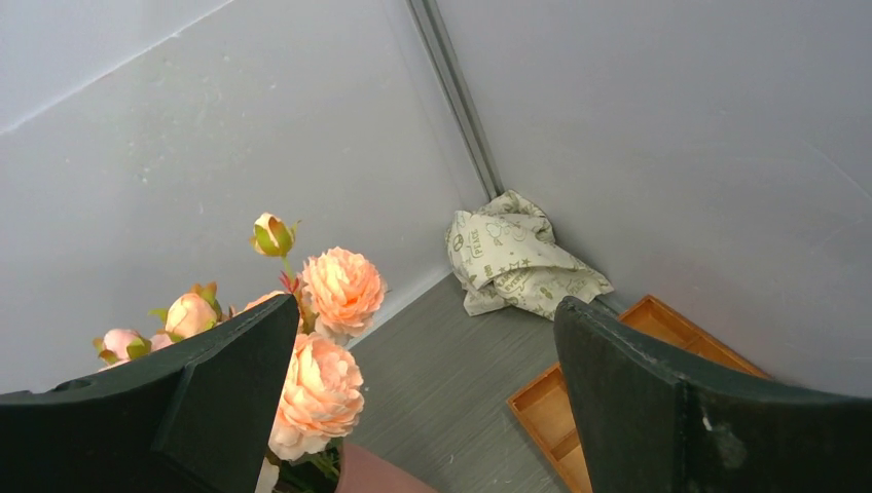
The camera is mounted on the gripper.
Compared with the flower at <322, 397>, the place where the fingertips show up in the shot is higher.
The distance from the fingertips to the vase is 34.6 cm.
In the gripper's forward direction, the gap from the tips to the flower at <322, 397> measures 1.8 cm.
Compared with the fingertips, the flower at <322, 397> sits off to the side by 6.0 cm to the left.
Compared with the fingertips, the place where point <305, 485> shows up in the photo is lower.
